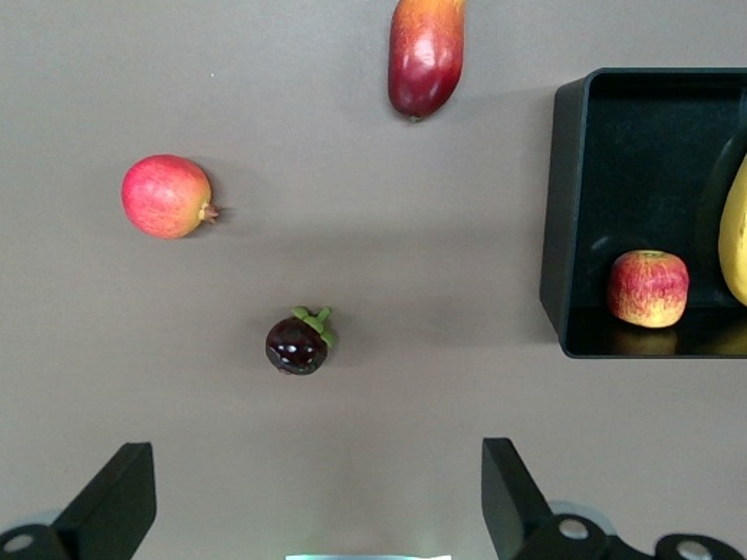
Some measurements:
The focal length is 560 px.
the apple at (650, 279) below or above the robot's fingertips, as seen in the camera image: above
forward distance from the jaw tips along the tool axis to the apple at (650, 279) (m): 0.343
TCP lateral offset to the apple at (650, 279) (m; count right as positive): +0.278
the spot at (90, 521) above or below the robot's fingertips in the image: below
